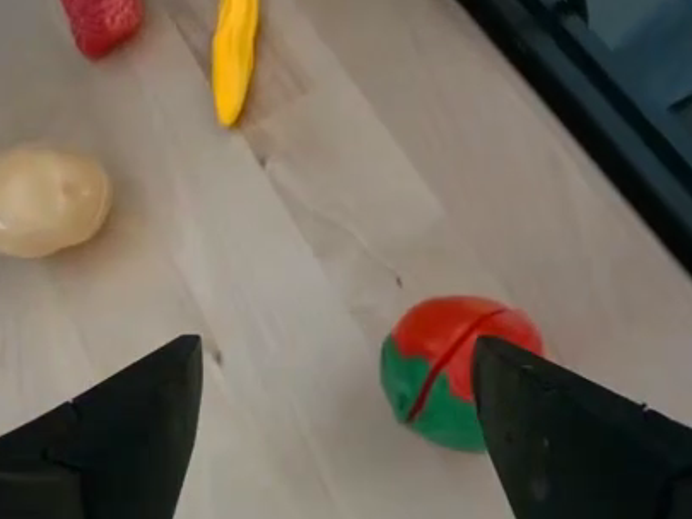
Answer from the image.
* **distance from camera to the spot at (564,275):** 0.185 m
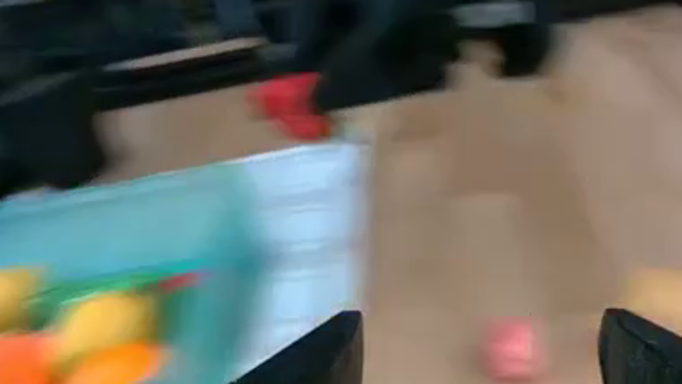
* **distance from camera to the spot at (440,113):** 0.545 m
